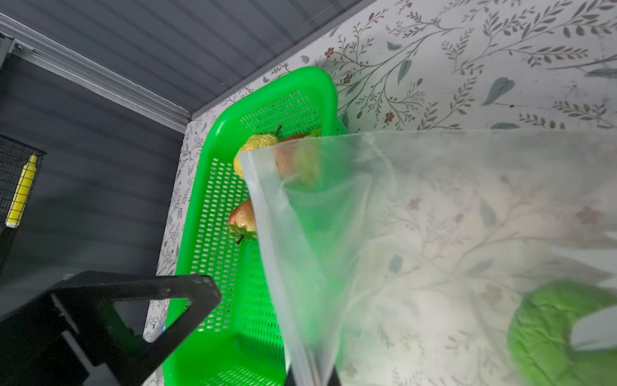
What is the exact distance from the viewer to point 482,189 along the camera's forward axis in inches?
10.82

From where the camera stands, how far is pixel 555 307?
213 millimetres

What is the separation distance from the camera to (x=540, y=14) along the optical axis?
279 mm

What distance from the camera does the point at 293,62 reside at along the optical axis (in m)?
0.542

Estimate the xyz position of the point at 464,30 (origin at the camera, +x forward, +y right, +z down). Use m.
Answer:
(0.328, 0.176, -0.172)

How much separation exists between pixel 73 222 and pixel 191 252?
39.3 cm

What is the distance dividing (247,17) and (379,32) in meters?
0.265

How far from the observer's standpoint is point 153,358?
6.07 inches

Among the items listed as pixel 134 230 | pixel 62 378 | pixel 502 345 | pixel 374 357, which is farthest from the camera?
pixel 134 230

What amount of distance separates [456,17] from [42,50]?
0.787m

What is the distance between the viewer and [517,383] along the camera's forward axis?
0.222 metres

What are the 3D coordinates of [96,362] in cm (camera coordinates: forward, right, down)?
(15.5, -11.1, 8.3)

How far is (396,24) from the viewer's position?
399mm

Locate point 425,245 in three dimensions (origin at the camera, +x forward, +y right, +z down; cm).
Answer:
(29.7, 12.0, 5.0)

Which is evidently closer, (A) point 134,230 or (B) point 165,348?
(B) point 165,348

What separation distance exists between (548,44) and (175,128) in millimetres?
817

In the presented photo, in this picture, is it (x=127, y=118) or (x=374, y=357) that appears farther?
(x=127, y=118)

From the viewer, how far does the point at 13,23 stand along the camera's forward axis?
1.933 feet

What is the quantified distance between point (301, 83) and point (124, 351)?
291 millimetres

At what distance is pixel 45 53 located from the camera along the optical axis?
24.74 inches

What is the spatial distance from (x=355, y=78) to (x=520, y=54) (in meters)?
0.201

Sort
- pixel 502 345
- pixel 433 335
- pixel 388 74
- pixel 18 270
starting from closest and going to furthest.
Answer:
pixel 502 345, pixel 433 335, pixel 388 74, pixel 18 270
